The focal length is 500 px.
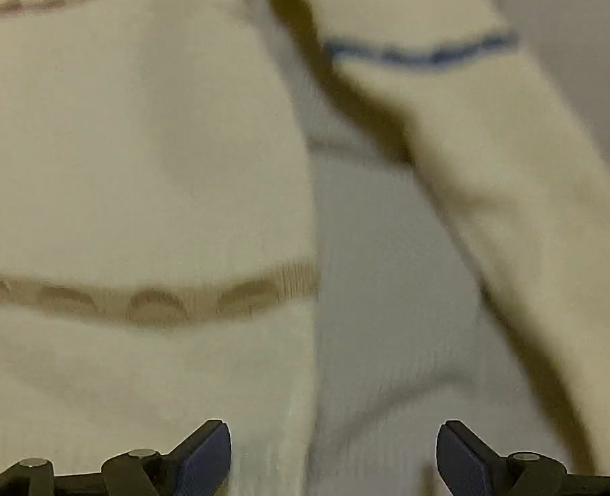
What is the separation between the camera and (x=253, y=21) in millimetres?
288

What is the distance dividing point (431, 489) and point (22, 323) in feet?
0.58

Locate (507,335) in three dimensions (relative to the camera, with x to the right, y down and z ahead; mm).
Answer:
(91, 38, 212)

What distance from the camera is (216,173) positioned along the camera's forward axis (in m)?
0.23

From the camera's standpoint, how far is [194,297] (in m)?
0.19

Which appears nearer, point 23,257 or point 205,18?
point 23,257

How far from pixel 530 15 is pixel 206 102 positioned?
0.770 ft

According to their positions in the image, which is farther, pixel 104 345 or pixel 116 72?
pixel 116 72

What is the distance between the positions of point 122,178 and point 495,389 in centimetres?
19.2

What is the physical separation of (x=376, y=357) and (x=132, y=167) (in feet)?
0.46

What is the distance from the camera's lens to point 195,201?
0.22 m

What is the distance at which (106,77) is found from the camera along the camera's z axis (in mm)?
251

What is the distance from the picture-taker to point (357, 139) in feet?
0.84

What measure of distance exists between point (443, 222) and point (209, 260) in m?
0.11

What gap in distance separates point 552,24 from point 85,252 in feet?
1.05

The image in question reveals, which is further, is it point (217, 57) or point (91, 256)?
point (217, 57)

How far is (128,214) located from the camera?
0.687ft

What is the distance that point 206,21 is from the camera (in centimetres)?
27.5

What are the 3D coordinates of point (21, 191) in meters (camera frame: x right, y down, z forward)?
(-0.135, -0.031, 0.212)

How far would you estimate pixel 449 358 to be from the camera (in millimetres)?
205

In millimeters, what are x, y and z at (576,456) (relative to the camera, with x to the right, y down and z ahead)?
(119, 88, 182)
